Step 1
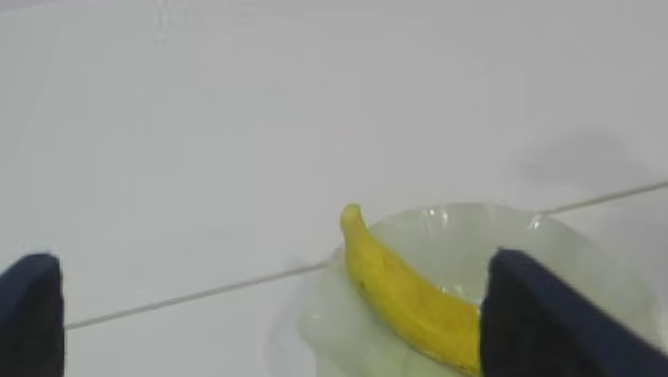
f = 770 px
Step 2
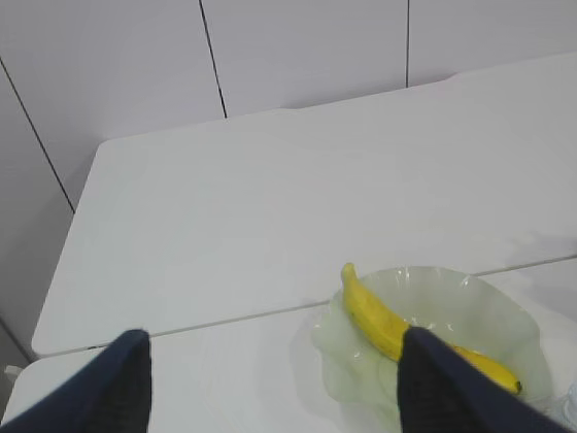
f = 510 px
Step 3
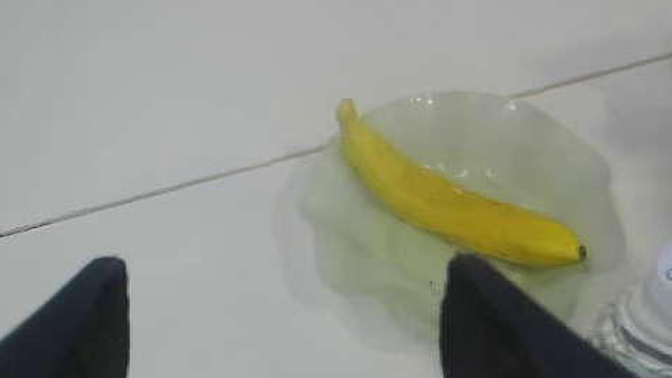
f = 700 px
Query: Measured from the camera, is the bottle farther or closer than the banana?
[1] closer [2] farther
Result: [1]
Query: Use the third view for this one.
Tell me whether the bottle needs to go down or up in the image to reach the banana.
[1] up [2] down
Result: [1]
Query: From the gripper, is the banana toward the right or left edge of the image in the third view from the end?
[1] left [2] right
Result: [2]
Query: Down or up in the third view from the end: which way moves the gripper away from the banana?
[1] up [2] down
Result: [1]
